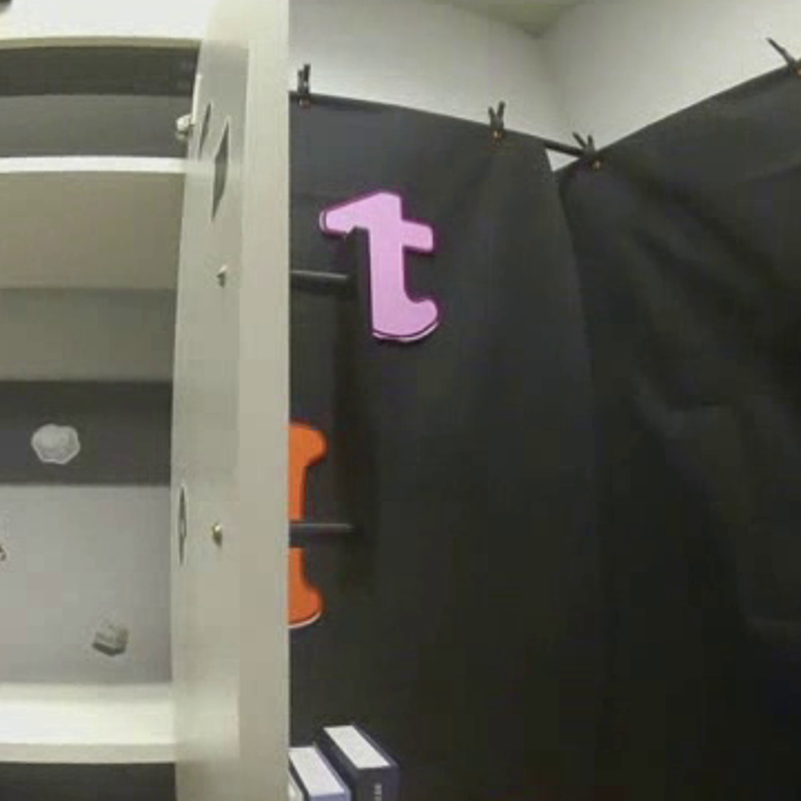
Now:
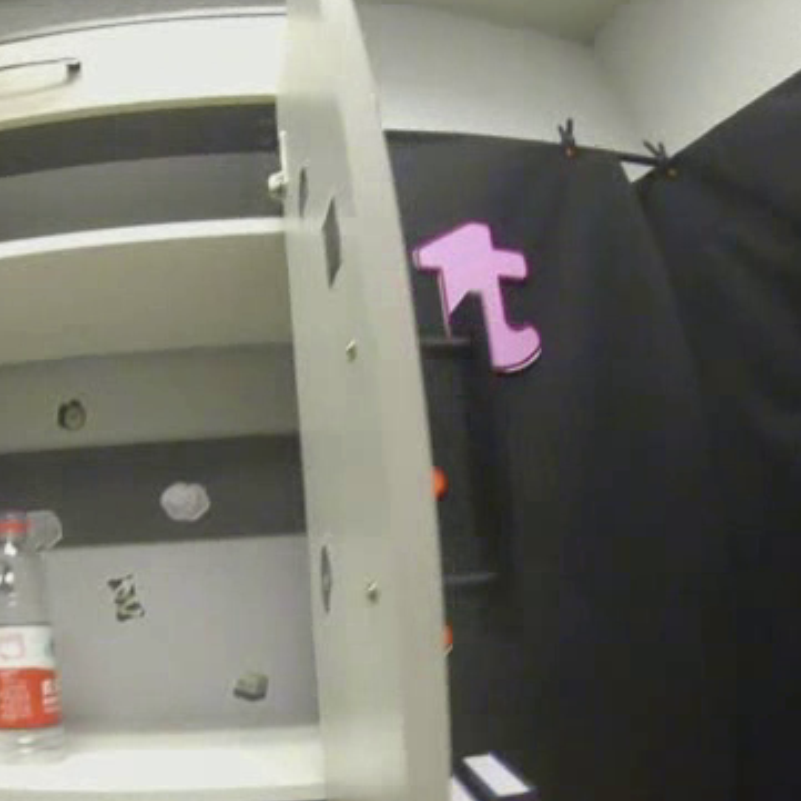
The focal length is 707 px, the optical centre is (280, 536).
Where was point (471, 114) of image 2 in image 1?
[406, 88]
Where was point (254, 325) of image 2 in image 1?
[143, 269]
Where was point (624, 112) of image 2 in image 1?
[561, 103]
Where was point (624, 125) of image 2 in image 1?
[557, 115]
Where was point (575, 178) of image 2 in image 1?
[498, 160]
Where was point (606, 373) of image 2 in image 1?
[500, 353]
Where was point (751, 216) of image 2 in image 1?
[669, 214]
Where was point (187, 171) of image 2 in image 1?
[99, 110]
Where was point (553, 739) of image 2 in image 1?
[413, 715]
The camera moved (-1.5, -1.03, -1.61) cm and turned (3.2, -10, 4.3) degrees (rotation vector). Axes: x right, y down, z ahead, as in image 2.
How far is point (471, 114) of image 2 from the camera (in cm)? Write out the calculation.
Same point in image 1: (406, 88)
Lens distortion: too large to triangulate
Estimated depth ≈ 138.9 cm
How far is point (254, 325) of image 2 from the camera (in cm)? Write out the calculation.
Same point in image 1: (143, 269)
Lens distortion: too large to triangulate
Estimated depth ≈ 75.0 cm
